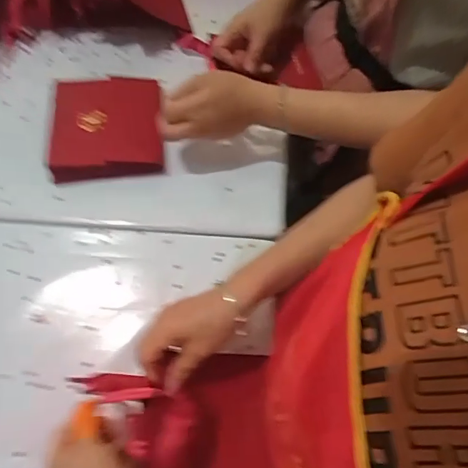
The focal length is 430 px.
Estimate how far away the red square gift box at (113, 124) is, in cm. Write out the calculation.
Opposite edges: (49, 144), (163, 144)
Real size ≈ 14.7 cm
Size in pixels = 163 - 49 = 114 px
Depth = focal length · real size / size in pixels = 430 · 14.7 / 114 = 55.4 cm
